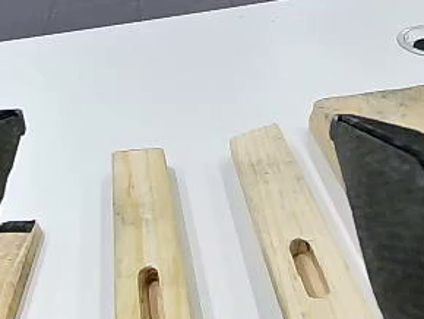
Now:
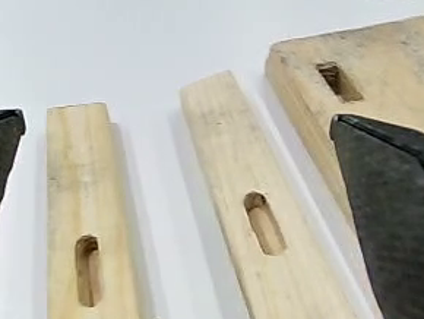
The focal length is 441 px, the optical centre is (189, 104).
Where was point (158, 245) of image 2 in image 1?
[210, 282]
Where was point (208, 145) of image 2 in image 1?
[257, 192]
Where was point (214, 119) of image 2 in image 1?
[262, 168]
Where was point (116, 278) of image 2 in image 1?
[175, 309]
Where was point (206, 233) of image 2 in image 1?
[254, 274]
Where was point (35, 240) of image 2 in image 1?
[101, 271]
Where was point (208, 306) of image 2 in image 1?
out of view
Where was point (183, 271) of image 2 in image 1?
[233, 308]
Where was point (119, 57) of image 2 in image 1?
[174, 108]
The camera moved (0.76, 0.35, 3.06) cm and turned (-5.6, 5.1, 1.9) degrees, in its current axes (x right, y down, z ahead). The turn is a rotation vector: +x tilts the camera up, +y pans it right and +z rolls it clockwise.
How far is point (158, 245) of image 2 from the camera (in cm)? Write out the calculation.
In image 1: (210, 282)
Lens distortion: small
Corrected for the turn = (210, 282) rotated by (5.6, -5.1, -1.9) degrees = (176, 233)
Disparity in x = 176 - 158 = 18 px
Pixels from centre = 176 - 189 = -13 px
Depth = (focal length × move right - pixels from centre × move ahead) / disparity = (441 × 0.76 - (-13) × 3.06) / 18 = (335.16 - (-39.78)) / 18 = 374.94 / 18 = 20.8 cm
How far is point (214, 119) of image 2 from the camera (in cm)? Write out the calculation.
In image 1: (262, 168)
Lens distortion: small
Corrected for the turn = (262, 168) rotated by (5.6, -5.1, -1.9) degrees = (223, 122)
Disparity in x = 223 - 214 = 9 px, too small to triangulate
Depth ≈ 24.8 cm
